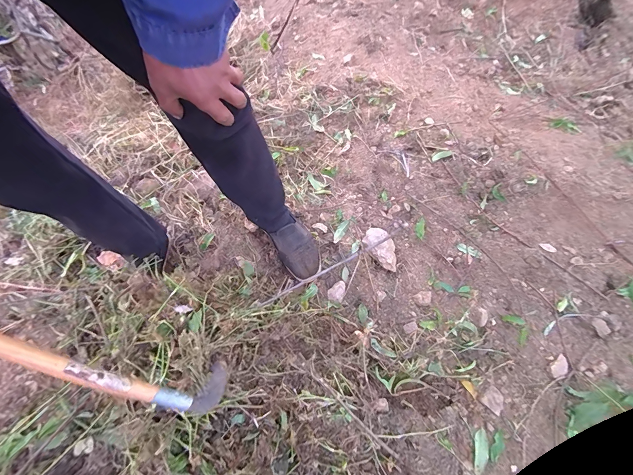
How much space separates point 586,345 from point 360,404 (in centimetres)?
51.7

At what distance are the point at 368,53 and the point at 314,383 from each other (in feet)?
4.152

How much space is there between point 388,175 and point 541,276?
460 millimetres

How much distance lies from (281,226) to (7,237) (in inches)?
34.92

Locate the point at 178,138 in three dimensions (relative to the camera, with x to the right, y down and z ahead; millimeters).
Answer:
(-437, -315, 1001)

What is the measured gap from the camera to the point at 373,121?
106.6cm

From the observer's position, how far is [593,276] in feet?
2.436

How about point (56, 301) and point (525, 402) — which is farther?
point (56, 301)

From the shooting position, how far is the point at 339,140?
1.040m

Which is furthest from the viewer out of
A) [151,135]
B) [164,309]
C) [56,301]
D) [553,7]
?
[553,7]

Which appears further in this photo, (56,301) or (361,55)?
(361,55)

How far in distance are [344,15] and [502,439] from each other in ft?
5.570

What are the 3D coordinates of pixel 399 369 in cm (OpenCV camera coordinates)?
(18.1, 28.7, 69.1)

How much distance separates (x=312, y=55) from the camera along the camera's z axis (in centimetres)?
134.1

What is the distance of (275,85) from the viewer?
1.214m

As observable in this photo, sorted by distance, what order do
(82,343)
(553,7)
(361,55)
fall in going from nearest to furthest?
1. (82,343)
2. (361,55)
3. (553,7)

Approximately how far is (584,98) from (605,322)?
94.6 cm

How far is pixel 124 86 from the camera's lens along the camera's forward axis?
1.218 meters

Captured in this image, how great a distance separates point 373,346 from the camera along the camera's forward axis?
2.386 feet

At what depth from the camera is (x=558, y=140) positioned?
100.0 cm

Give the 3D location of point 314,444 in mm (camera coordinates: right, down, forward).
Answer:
(-4, 406, 620)

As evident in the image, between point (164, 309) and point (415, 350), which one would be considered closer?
point (164, 309)

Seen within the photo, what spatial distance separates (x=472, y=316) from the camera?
2.443 ft
